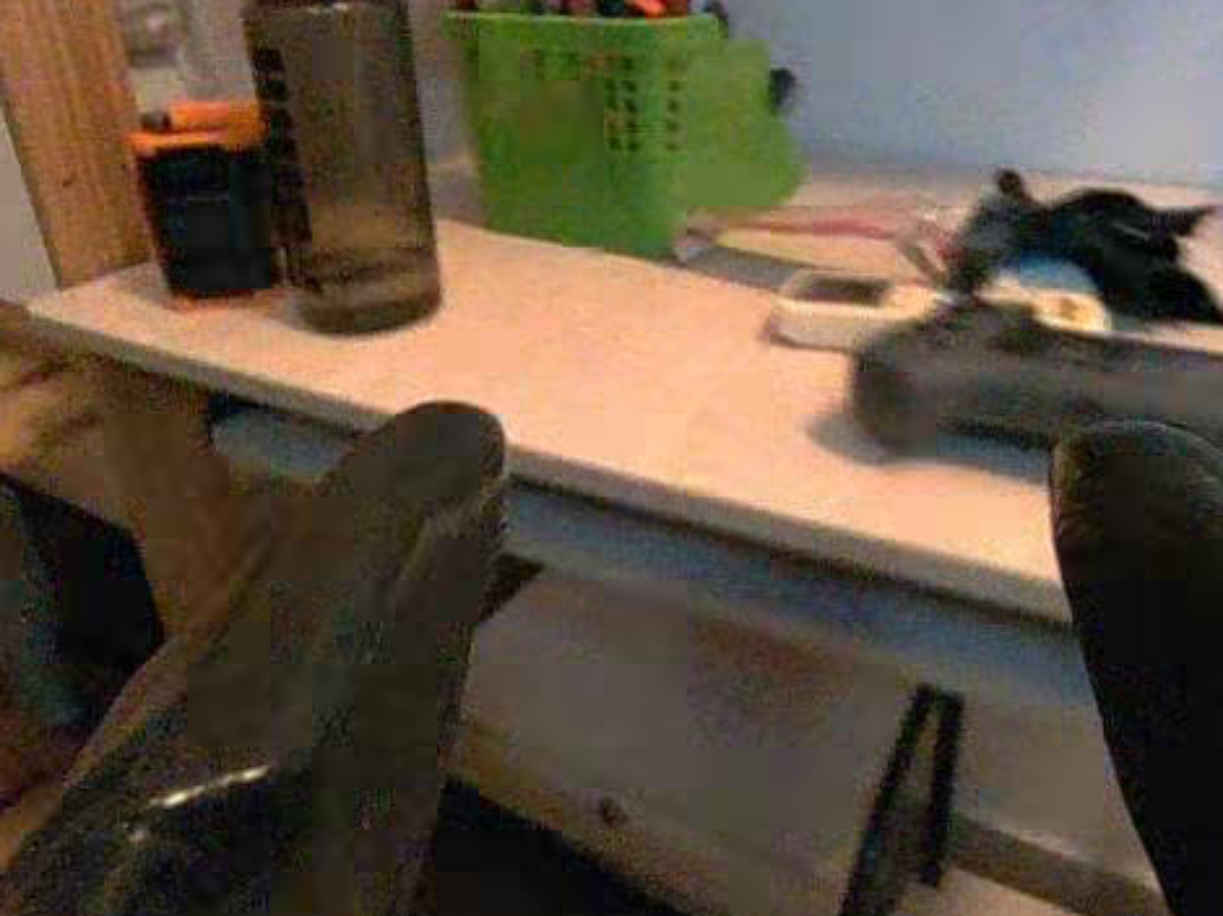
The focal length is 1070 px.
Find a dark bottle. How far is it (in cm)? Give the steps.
Pixel: (336, 89)
Opposite edges: (253, 81), (415, 58)
Apparent span = sqrt((415 - 253)**2 + (81 - 58)**2) = 164 px
Physical span ~ 7.1 cm
Distance = focal length * physical span / apparent span = 1070 * 7.1 / 164 = 46.3 cm
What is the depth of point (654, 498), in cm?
37.4
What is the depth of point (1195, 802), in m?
0.07
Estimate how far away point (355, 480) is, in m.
0.08
